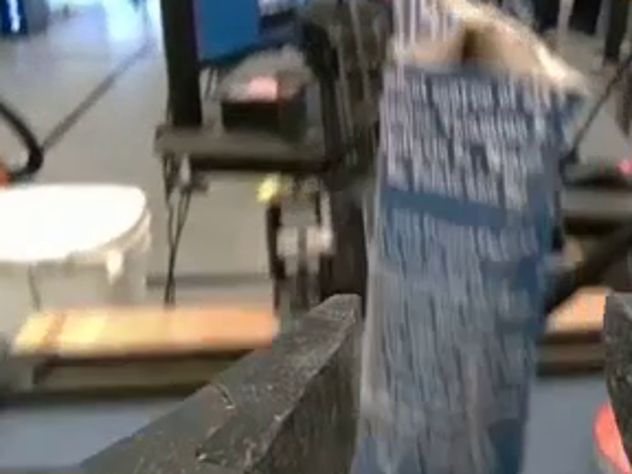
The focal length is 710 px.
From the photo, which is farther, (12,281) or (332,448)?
(12,281)

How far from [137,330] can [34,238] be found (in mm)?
904

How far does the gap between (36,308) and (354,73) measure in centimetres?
132.5

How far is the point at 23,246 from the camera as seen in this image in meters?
1.689

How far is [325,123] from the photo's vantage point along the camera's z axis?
0.723 m

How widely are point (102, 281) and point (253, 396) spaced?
66.73 inches

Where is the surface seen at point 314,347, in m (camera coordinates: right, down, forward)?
(0.000, 0.013, 0.086)

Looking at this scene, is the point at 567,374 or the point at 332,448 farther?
the point at 567,374

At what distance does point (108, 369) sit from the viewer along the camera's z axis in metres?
0.814

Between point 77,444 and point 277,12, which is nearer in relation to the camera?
point 77,444

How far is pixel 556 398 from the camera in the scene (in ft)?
2.439

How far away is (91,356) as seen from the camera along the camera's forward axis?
0.830 metres

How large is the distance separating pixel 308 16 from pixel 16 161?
2985 mm

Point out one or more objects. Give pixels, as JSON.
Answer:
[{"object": "box", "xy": [457, 244]}]

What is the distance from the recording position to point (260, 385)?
7.6cm

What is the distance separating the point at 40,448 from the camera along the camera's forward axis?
721 millimetres

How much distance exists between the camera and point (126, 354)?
832 mm

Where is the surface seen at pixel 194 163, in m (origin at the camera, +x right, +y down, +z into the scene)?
(-0.175, -0.110, 1.088)
